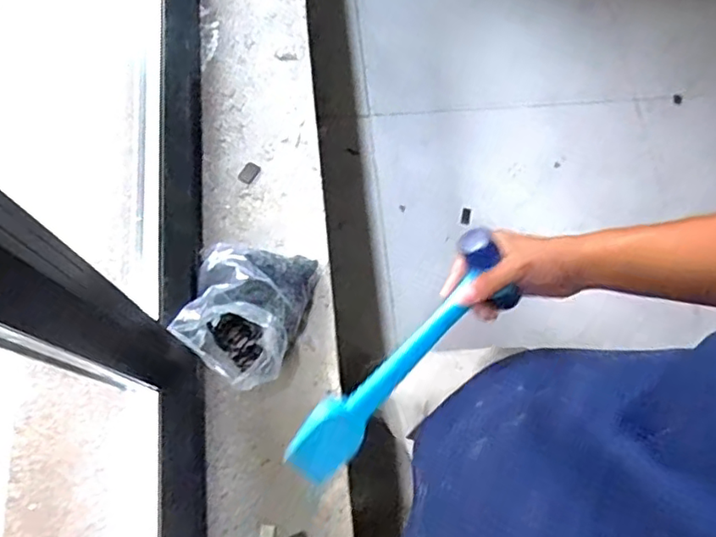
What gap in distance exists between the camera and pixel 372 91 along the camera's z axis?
1664 millimetres

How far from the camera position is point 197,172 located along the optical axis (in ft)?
2.915

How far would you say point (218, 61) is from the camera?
97.2 cm

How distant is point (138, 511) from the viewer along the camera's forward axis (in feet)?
2.443

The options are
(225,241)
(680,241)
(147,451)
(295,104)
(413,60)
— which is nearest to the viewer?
(680,241)

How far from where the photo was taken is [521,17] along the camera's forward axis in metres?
1.694

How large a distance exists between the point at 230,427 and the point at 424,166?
1.038m

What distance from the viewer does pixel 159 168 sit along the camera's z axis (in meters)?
0.820

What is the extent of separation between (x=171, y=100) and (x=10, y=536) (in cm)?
63.8

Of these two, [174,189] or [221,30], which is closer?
[174,189]

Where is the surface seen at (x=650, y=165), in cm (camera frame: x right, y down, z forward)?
(84.4, -29.8, 170.6)

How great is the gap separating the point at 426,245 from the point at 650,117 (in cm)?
76.8

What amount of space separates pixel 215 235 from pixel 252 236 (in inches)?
2.13

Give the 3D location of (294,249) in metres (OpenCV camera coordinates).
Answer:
(-0.096, -0.028, 0.860)

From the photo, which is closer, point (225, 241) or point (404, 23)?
point (225, 241)

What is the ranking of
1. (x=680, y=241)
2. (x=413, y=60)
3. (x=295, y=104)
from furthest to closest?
(x=413, y=60) > (x=295, y=104) > (x=680, y=241)

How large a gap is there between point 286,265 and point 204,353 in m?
0.169

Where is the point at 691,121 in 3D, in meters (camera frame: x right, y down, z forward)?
(0.984, -0.434, 1.745)

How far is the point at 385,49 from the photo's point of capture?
169.9cm

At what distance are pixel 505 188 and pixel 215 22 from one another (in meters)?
0.919

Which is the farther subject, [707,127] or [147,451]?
[707,127]

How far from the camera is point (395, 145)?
5.273ft

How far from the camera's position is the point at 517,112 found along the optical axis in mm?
1667
